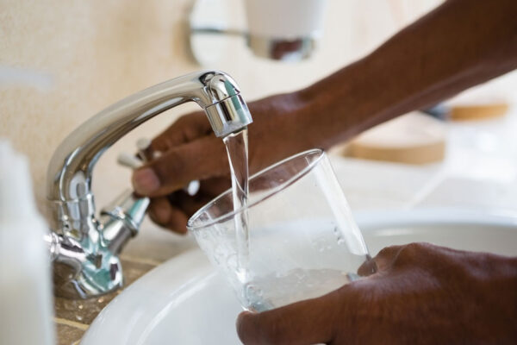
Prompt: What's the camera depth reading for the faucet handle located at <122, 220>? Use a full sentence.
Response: The camera is separated from the faucet handle located at <122, 220> by 0.607 m.

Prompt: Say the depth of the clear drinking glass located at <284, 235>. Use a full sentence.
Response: The picture puts the clear drinking glass located at <284, 235> at a depth of 0.502 m.

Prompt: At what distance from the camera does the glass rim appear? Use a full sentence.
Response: Along the camera's viewing axis, the glass rim is 0.482 m out.

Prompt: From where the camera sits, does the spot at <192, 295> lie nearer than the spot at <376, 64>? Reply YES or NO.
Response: YES

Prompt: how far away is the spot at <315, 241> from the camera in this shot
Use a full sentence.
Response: The camera sees the spot at <315, 241> at a depth of 0.499 m.

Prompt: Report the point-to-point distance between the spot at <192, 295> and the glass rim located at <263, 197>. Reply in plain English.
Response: Straight-line distance, the spot at <192, 295> to the glass rim located at <263, 197>: 0.119 m.

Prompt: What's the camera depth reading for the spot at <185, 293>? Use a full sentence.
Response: The camera is separated from the spot at <185, 293> by 0.568 m.

